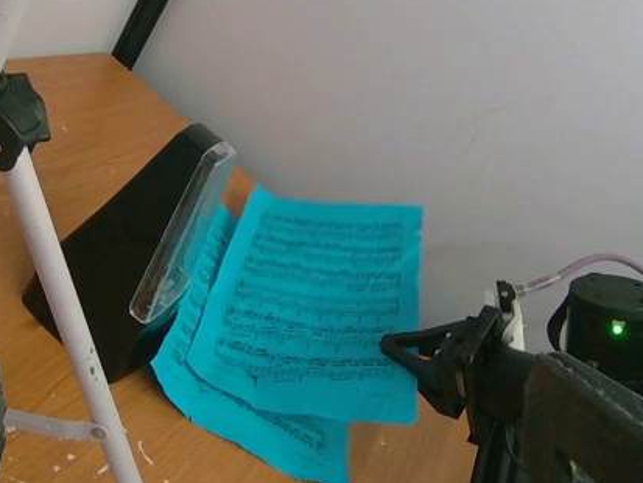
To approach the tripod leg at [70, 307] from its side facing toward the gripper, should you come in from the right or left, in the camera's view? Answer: right
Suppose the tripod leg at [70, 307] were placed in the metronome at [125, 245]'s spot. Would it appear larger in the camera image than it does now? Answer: no
